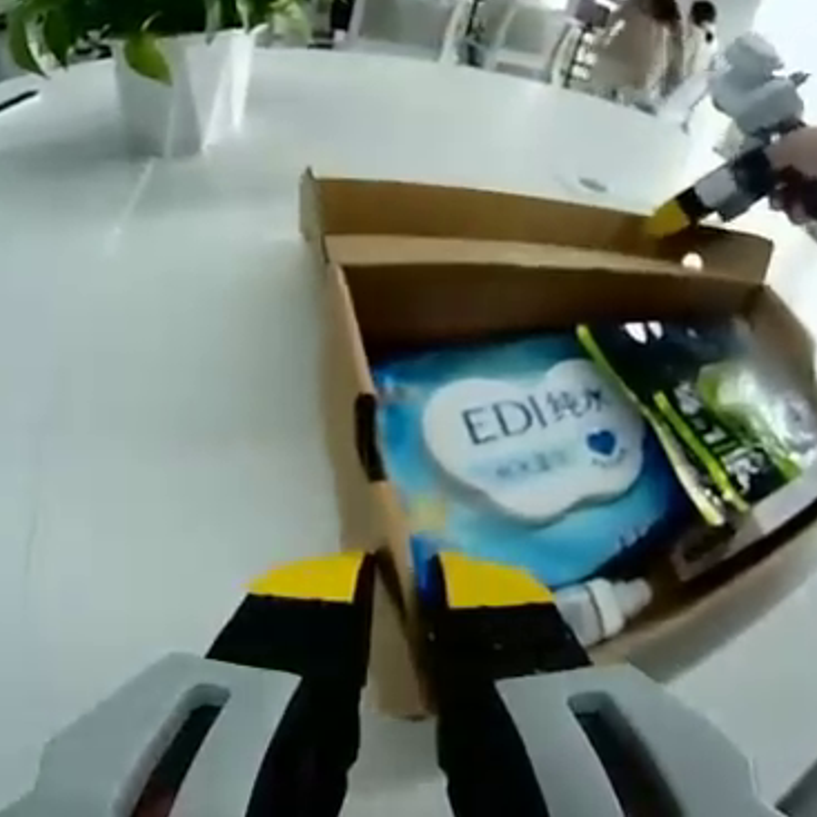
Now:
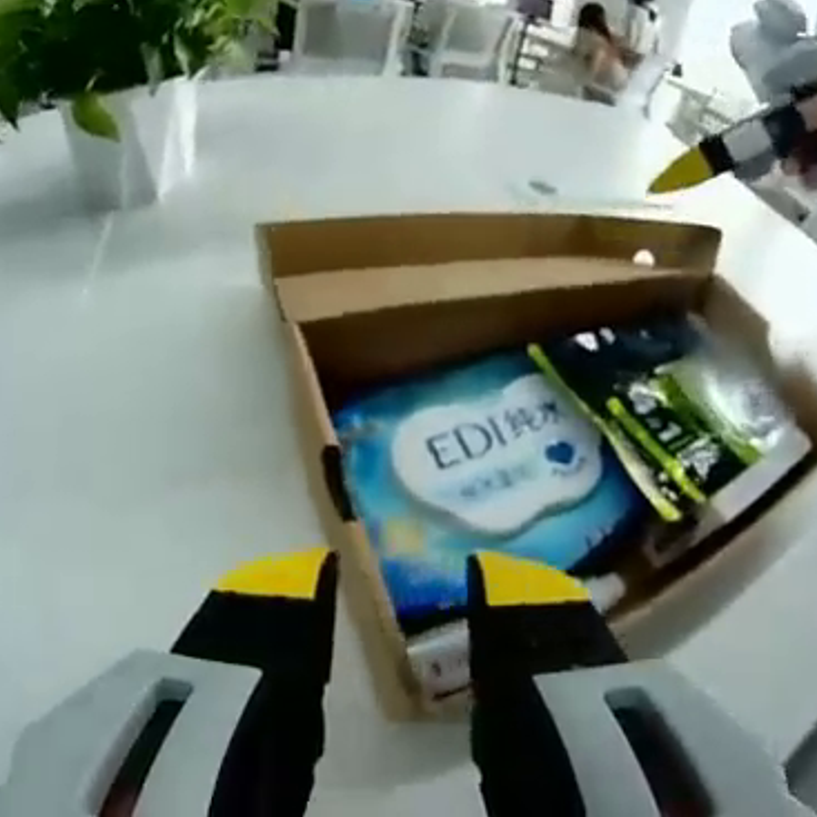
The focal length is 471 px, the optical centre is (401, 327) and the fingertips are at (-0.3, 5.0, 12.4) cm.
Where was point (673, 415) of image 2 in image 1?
[717, 418]
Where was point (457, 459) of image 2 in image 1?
[494, 436]
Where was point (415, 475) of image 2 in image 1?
[447, 448]
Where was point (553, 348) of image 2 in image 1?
[602, 334]
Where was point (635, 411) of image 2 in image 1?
[680, 409]
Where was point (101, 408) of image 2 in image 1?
[121, 349]
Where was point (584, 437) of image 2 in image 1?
[627, 428]
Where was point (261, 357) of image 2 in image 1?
[293, 315]
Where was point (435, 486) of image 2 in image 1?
[468, 462]
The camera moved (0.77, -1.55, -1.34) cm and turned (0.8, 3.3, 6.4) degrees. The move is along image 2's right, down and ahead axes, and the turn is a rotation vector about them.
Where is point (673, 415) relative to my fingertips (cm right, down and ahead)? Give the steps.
In image 1: (717, 418)
Lens distortion: too large to triangulate
Depth by eye ≈ 21.3 cm
Right of the camera ≈ 14.2 cm
Down from the camera ≈ 4.6 cm
From the fingertips = (right, down, depth) - fingertips = (14.2, 4.6, 21.3) - (-0.3, 5.0, 12.4) = (14.5, -0.4, 8.9) cm
Between the fingers? no
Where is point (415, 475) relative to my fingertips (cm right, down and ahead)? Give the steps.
In image 1: (447, 448)
Lens distortion: too large to triangulate
Depth by eye ≈ 20.1 cm
Right of the camera ≈ 0.6 cm
Down from the camera ≈ 6.5 cm
From the fingertips = (right, down, depth) - fingertips = (0.6, 6.5, 20.1) - (-0.3, 5.0, 12.4) = (0.9, 1.5, 7.7) cm
Between the fingers? no
